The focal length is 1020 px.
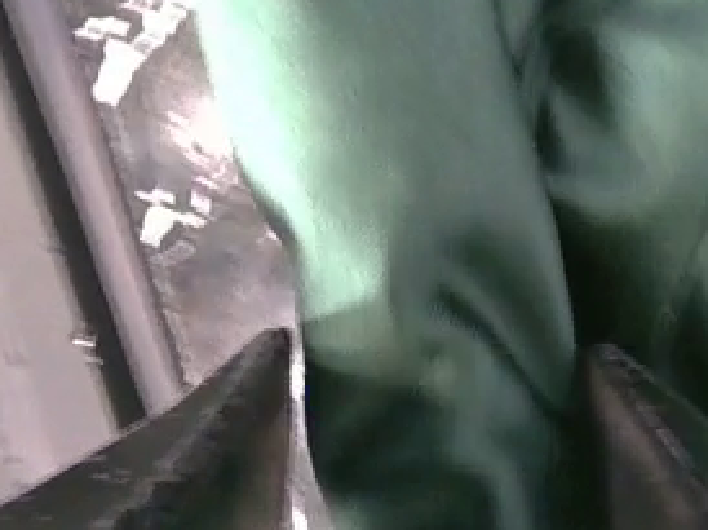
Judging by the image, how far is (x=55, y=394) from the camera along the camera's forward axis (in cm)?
29.0

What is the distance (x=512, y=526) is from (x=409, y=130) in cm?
5.3

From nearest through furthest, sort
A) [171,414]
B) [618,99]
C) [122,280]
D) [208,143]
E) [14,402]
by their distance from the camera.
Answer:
1. [171,414]
2. [618,99]
3. [208,143]
4. [122,280]
5. [14,402]

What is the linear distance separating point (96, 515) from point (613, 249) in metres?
0.081

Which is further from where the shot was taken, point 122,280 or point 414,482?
point 122,280

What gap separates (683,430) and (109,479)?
56 millimetres

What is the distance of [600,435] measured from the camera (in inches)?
4.94

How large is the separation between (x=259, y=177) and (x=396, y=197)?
0.020 m

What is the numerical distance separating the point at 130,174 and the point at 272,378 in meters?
0.118

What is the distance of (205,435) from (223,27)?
0.053 meters

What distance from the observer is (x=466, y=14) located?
0.127 metres

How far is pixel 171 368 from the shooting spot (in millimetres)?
247

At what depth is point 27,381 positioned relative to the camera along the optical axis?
30.0cm

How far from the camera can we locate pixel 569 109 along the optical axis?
0.139 meters

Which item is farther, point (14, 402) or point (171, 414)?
point (14, 402)

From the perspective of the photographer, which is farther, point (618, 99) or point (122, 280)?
point (122, 280)

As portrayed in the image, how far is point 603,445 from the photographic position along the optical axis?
0.124 metres

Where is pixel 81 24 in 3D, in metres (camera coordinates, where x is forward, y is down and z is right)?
(0.237, -0.056, -0.062)

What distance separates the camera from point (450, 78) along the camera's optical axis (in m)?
0.126

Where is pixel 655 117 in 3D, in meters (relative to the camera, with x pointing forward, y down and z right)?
(0.131, -0.020, 0.040)

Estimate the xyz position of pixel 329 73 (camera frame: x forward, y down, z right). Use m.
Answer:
(0.123, -0.023, -0.003)

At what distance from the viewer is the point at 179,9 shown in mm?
208

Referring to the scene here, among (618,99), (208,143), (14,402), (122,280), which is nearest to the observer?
(618,99)
